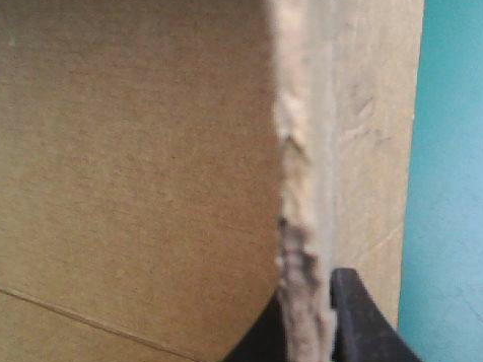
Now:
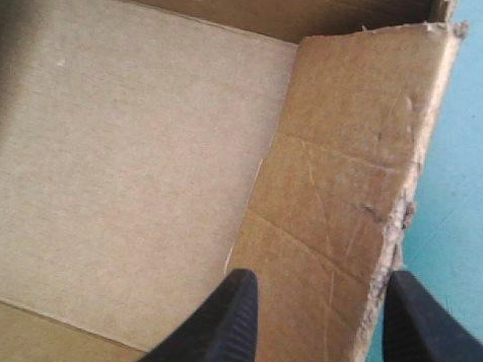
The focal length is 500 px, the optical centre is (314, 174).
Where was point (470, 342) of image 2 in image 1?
on the gripper
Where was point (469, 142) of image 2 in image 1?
out of view
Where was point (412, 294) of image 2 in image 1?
on the gripper
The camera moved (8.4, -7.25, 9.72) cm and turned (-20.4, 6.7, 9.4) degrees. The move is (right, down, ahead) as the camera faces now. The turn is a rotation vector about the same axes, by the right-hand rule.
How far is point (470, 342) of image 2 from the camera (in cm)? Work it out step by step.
Same point in image 1: it moves with the camera, so can't triangulate
Depth ~ 8.8 cm
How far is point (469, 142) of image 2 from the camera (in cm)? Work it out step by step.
Same point in image 1: out of view, so can't triangulate
Depth ~ 26.5 cm
